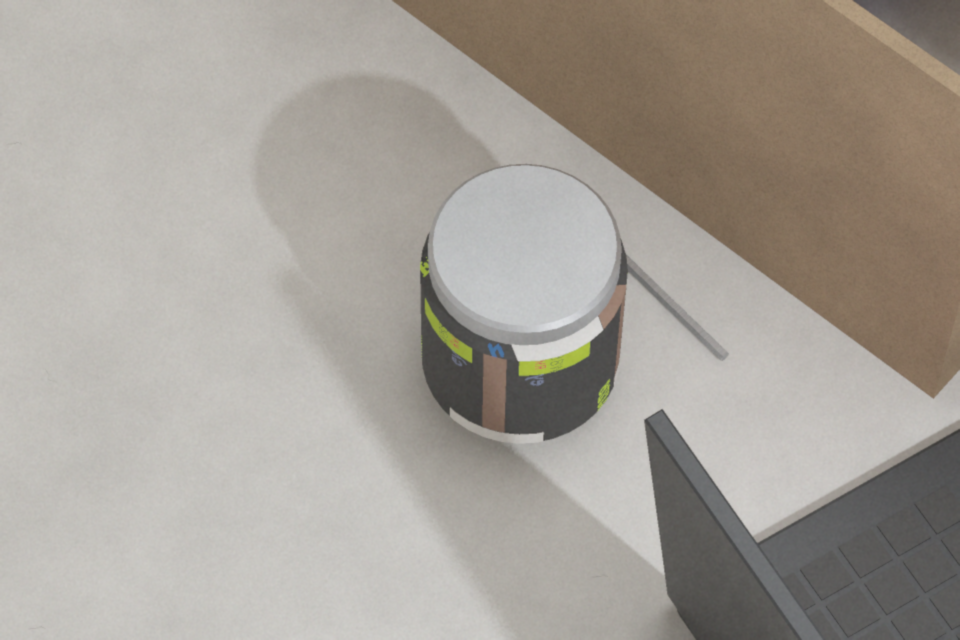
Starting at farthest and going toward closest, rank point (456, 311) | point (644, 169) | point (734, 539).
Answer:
point (644, 169), point (456, 311), point (734, 539)

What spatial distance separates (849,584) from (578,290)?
0.168 m

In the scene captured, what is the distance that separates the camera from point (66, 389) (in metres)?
1.461

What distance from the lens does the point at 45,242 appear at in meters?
1.495

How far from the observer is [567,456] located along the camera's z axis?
57.02 inches

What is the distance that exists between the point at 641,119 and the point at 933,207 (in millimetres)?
167

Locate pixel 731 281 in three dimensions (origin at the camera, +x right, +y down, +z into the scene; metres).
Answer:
(0.108, -0.017, 1.488)

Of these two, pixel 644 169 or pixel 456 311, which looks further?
pixel 644 169

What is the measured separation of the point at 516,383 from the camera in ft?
4.579

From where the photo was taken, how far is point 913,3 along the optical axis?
1525 millimetres

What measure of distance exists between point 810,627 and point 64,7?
52.4 cm

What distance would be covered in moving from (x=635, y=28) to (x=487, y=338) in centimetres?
14.5

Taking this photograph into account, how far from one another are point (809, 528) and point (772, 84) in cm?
18.8

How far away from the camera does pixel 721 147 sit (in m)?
1.434

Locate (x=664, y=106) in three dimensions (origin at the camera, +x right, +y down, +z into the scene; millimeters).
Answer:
(77, -89, 1443)

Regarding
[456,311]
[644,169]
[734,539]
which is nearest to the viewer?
[734,539]

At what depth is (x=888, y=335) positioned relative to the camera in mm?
1449

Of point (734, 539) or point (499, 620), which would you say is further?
point (499, 620)

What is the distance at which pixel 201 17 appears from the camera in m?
1.550

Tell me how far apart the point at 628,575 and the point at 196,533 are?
0.180 metres

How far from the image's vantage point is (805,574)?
4.624 feet

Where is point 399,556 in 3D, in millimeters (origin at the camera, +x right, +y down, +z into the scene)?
(-33, 98, 1426)
